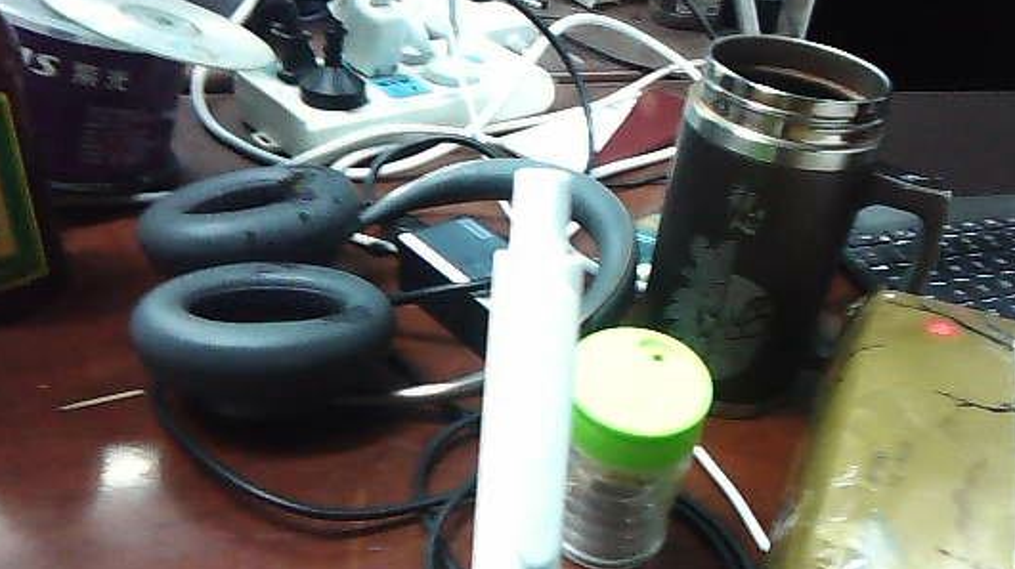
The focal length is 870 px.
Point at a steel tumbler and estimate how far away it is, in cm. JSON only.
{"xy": [773, 230], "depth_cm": 34.8}
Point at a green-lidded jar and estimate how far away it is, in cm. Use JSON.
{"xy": [629, 449], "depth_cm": 27.7}
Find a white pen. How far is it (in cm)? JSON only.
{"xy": [524, 422], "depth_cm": 9.8}
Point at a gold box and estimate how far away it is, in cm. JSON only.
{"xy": [916, 516], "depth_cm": 23.7}
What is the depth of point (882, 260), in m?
0.50
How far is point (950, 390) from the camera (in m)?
0.29
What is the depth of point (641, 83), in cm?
69.9
